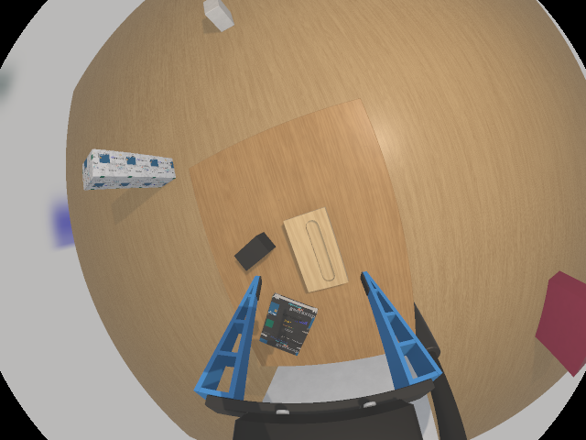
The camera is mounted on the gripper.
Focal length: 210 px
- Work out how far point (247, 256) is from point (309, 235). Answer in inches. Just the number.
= 6.4
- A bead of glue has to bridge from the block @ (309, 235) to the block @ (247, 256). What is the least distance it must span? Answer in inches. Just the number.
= 2.0
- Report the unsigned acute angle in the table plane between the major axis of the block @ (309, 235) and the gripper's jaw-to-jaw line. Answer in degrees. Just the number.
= 72
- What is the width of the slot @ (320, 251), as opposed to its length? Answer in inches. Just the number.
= 1.2
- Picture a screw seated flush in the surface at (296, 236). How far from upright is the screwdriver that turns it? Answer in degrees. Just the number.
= 0
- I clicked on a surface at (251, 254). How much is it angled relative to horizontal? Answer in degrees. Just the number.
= 0
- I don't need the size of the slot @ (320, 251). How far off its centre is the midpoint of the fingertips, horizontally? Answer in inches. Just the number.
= 3.2
